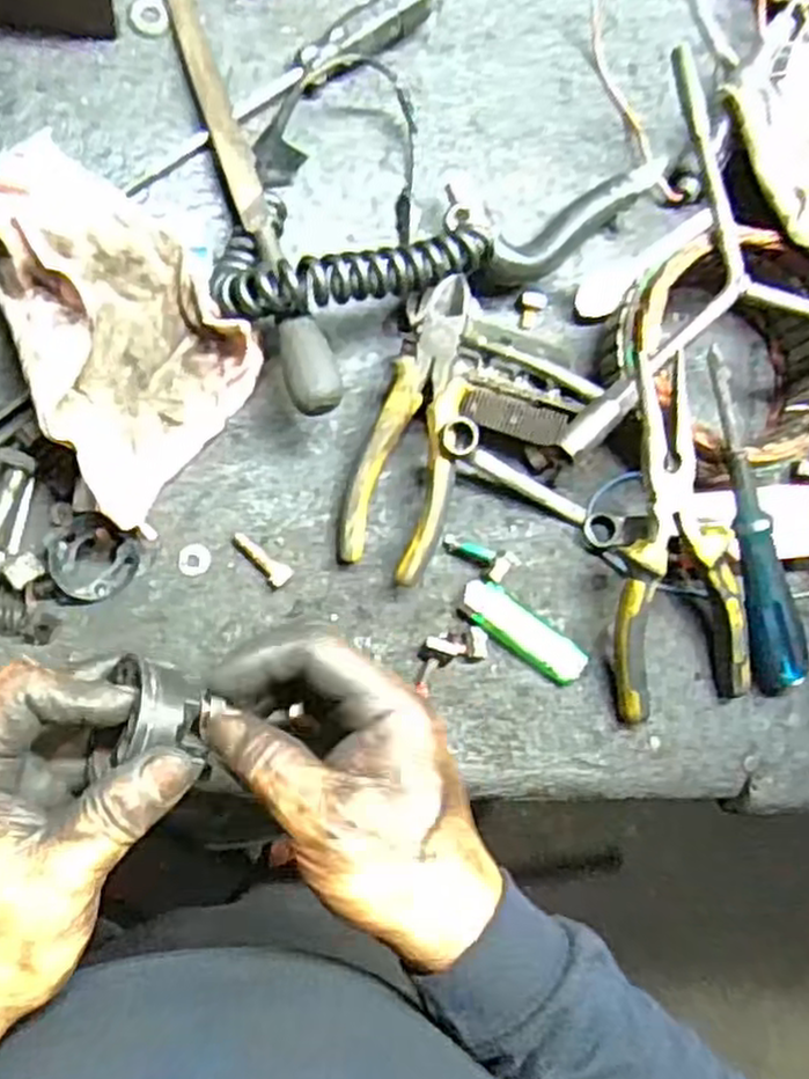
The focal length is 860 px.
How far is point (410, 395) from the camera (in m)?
0.451
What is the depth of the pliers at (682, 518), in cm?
46.4
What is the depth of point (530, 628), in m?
0.492
